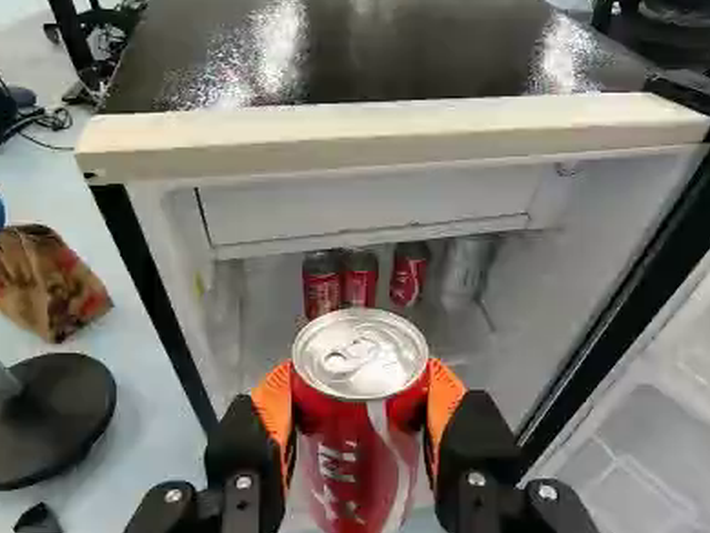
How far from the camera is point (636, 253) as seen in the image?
394 mm

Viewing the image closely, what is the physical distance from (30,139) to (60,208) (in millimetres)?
611

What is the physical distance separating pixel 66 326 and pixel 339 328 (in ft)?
3.852

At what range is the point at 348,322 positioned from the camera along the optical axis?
0.190 meters

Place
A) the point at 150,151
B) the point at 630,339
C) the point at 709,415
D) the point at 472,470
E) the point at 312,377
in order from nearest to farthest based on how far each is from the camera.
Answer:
the point at 472,470, the point at 312,377, the point at 150,151, the point at 709,415, the point at 630,339

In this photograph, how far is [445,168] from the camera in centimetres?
30.3

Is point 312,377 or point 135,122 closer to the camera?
point 312,377

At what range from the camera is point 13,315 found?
3.695 feet

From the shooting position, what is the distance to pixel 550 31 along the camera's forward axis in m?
0.466

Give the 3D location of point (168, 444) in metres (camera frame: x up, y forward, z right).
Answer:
(-0.384, 0.896, -0.400)

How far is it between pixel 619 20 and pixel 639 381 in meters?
1.807

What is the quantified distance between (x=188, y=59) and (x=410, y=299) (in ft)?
1.458

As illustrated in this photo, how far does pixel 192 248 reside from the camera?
358 millimetres

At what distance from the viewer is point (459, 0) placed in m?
0.546

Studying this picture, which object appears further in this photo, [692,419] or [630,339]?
[630,339]

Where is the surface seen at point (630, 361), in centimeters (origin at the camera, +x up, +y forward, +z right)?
(-8.8, 39.1, 25.5)

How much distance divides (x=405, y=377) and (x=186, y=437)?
90.1 cm

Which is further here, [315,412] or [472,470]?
[315,412]

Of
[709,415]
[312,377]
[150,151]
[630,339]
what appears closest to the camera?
[312,377]

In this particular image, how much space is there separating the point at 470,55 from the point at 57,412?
3.172 feet

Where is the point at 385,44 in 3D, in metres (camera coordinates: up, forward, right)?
(0.200, 0.412, 0.028)

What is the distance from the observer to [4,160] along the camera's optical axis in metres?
1.752

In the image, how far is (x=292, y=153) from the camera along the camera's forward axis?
27.6 cm
